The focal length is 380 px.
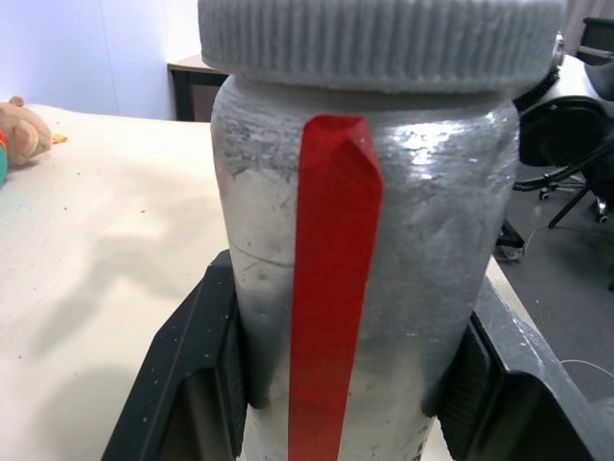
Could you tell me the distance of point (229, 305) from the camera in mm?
67

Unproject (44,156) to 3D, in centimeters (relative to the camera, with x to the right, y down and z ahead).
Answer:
(-32.9, -9.5, 47.2)

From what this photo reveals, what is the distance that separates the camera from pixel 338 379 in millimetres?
61

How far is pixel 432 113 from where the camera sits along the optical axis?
2.10 inches

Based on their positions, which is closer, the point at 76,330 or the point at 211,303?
the point at 211,303

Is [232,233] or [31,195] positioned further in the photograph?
[31,195]

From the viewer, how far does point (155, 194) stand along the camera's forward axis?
416 mm

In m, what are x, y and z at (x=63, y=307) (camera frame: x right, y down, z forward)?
(-0.174, 0.055, 0.270)

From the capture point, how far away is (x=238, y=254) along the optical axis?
6.0 centimetres

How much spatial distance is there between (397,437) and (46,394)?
22.7 cm

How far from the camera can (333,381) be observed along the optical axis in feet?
0.200

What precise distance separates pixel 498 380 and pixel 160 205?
38.9 cm

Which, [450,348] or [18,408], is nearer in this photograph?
[450,348]

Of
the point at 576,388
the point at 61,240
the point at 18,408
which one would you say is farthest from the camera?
the point at 61,240

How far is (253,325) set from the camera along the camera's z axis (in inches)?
2.50

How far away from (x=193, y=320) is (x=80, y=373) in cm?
21.4

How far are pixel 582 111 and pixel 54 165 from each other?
52.6cm

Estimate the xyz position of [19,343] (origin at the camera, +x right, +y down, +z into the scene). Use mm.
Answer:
(-185, 72, 242)

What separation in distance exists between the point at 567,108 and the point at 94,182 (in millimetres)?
448

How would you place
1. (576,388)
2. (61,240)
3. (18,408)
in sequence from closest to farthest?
(576,388), (18,408), (61,240)

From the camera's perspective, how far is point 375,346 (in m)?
0.058

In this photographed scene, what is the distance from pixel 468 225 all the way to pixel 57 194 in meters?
0.449

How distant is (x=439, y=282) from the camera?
0.055 metres
